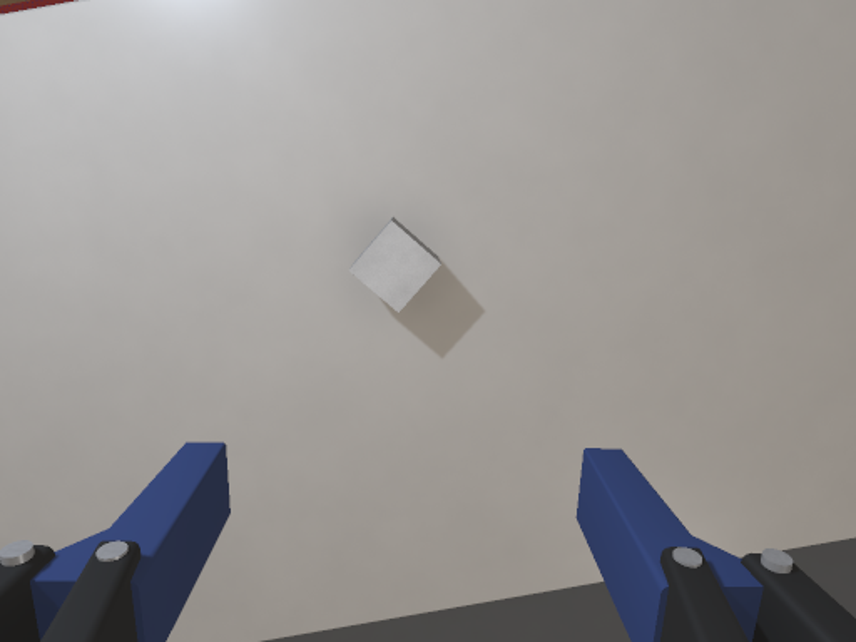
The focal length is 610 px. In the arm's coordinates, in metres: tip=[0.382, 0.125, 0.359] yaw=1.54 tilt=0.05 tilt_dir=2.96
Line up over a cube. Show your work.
Cube: at (395, 264)
Where the gripper would land: (406, 285)
Gap right in the image ≈ -0.007 m
Gap up in the image ≈ 0.013 m
Image right, in the arm's axes = (cos(yaw), sin(yaw)) = (cos(1.54), sin(1.54)) = (0.031, 1.000)
Image up, in the arm's axes = (-sin(yaw), cos(yaw)) = (-1.000, 0.031)
Move = gap right × image right + gap up × image up = -0.007 × (0.031, 1.000) + 0.013 × (-1.000, 0.031) = (-0.013, -0.007) m
Goal = tip + move = (0.382, 0.125) + (-0.013, -0.007) = (0.369, 0.118) m
Length of the move = √((-0.013)² + (-0.007)²) = 0.015 m
Lined up already (within 0.02 m)? 0.015 < 0.02, so yes
